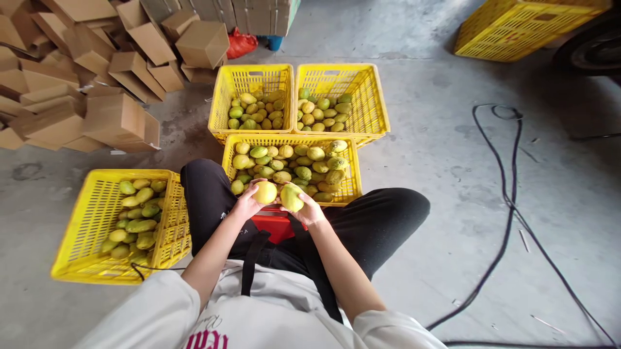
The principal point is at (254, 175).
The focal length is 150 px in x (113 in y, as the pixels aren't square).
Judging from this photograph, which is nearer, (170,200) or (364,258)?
(364,258)

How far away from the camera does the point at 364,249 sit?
12.33 inches

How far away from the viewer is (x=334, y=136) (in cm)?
57.4

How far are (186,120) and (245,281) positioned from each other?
1.06m

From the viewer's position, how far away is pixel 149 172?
615mm

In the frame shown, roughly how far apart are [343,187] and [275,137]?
1.238ft

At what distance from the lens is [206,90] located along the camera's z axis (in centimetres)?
101.9

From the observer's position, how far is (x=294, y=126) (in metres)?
0.59

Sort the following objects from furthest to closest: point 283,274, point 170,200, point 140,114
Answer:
point 140,114, point 170,200, point 283,274

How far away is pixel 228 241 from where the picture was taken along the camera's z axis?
0.33 metres

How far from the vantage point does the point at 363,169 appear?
781 millimetres

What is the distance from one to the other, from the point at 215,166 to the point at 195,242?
0.26 m

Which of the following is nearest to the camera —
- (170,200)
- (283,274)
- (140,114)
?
(283,274)

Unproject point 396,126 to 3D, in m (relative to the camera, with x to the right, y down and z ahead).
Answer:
(0.799, -0.362, 0.846)

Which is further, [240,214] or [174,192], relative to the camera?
[174,192]

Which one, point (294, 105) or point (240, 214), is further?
point (294, 105)

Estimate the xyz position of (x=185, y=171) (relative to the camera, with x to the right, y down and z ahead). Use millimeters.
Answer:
(-182, -13, 401)

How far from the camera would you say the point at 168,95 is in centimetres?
100.8

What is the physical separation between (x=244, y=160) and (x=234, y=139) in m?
0.13

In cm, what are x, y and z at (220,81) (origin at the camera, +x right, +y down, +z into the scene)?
(-15.4, -58.0, 70.6)

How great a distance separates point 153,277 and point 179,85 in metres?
1.27

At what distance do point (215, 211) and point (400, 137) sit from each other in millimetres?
1072

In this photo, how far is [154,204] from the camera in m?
0.70
